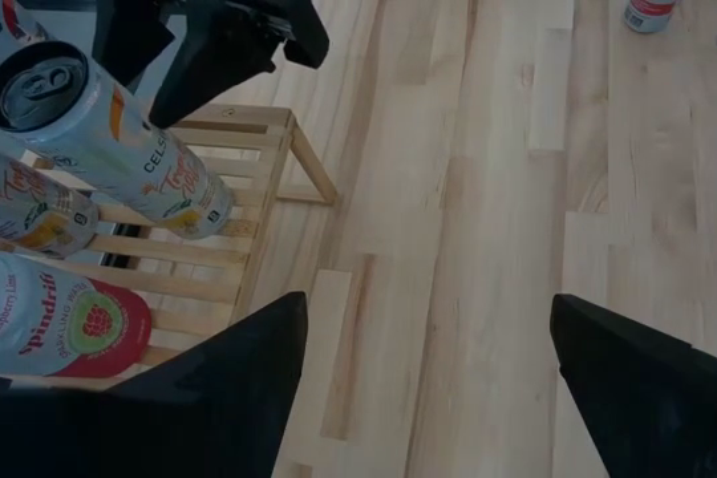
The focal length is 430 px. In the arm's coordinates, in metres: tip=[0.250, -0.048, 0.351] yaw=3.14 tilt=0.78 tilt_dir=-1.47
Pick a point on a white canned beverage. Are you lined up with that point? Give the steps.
White canned beverage: pixel (31, 213)
Where the gripper would land if lowered straight down: (444, 406)
Error right in the image ≈ -0.287 m
Error up in the image ≈ 0.118 m
Image right, in the arm's axes = (cos(yaw), sin(yaw)) = (cos(3.14), sin(3.14)) = (-1.000, 0.002)
Image up, in the arm's axes = (-sin(yaw), cos(yaw)) = (-0.002, -1.000)
Move = error right × image right + error up × image up = -0.287 × (-1.000, 0.002) + 0.118 × (-0.002, -1.000) = (0.287, -0.119) m
Goal = tip + move = (0.250, -0.048) + (0.287, -0.119) = (0.537, -0.167) m
Distance to move = √(0.287² + (-0.119)²) = 0.311 m
Lined up (within 0.02 m)? 0.311 ≥ 0.02, so no
